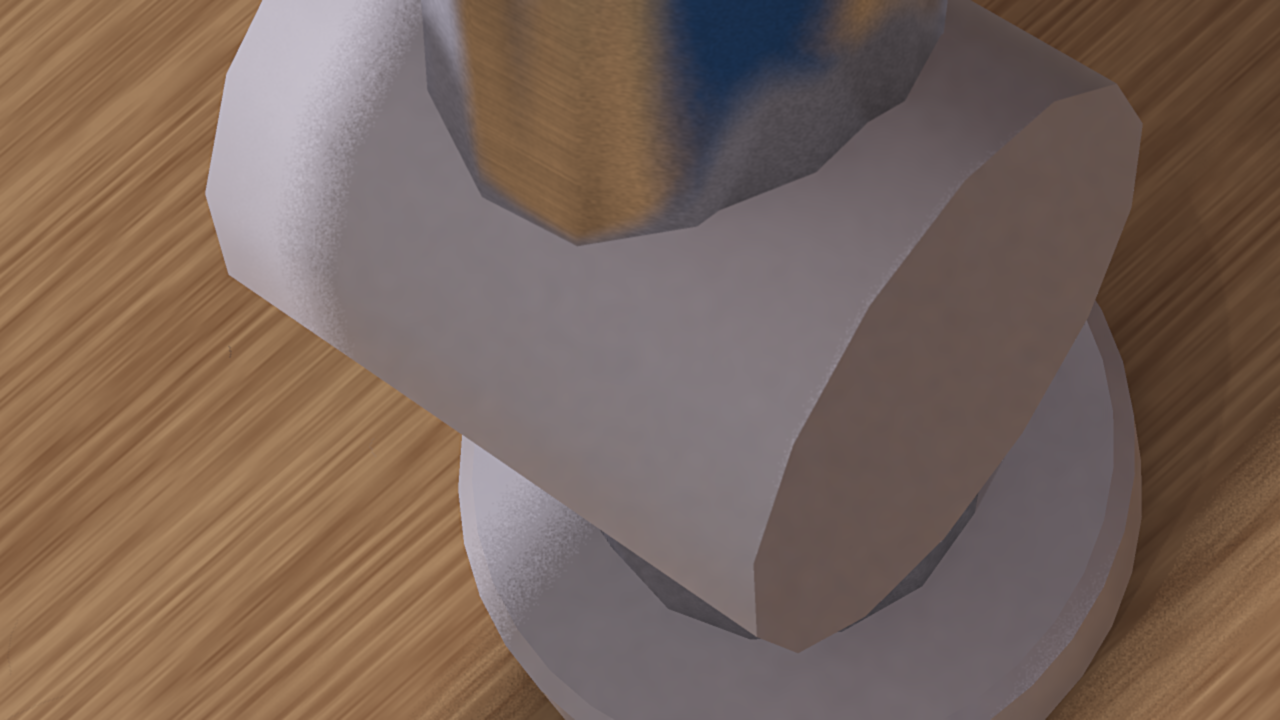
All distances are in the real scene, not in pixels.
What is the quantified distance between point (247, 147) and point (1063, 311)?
5.68 inches

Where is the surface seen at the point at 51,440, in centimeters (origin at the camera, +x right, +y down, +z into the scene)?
(-13.6, 1.9, 72.4)

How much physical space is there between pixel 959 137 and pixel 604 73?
0.059m

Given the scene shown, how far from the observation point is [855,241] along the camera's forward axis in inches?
18.51

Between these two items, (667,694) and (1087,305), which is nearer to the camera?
(1087,305)

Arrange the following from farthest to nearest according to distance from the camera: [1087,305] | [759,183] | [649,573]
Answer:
[649,573], [1087,305], [759,183]

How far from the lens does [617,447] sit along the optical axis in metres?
0.494

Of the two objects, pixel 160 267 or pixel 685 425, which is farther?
pixel 160 267

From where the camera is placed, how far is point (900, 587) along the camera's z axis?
627 millimetres

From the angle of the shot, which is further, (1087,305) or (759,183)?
(1087,305)

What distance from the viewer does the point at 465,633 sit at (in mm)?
686

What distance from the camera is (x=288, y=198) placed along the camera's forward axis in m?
0.518

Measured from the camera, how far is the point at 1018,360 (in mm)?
541

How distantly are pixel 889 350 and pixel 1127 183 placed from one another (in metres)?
0.076

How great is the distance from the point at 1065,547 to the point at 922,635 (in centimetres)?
3.4

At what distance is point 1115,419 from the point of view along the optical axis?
25.13 inches

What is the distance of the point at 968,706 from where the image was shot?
622mm

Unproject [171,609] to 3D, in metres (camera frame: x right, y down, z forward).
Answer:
(-0.105, 0.056, 0.702)

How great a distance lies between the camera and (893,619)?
0.631 m

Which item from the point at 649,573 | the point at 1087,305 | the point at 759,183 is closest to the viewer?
the point at 759,183

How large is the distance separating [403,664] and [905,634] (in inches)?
4.72

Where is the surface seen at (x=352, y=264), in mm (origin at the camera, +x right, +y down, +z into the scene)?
(-47, -16, 514)

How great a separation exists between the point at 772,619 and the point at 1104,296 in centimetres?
20.3
